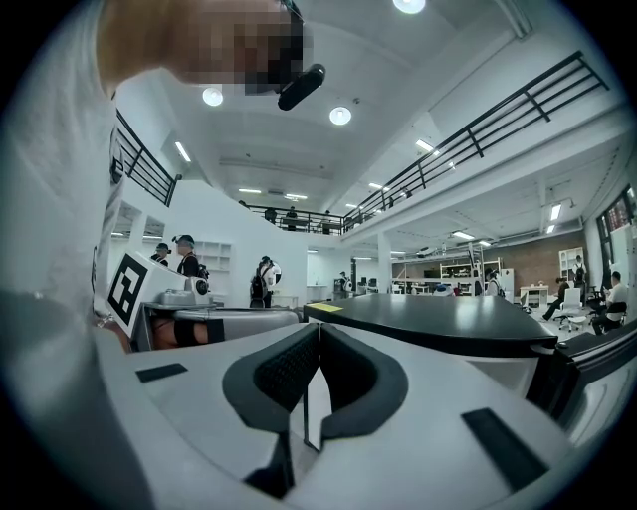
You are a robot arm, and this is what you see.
* **range pixel (218,162) to pixel (410,171) (meters):** 6.1
* **pixel (257,255) to pixel (301,180) straight line (meters):** 3.5
* **Distance (pixel (408,339), pixel (435,164)) (meters):** 3.4
* **proximity winner pixel (301,180) vs pixel (287,120):** pixel (287,120)
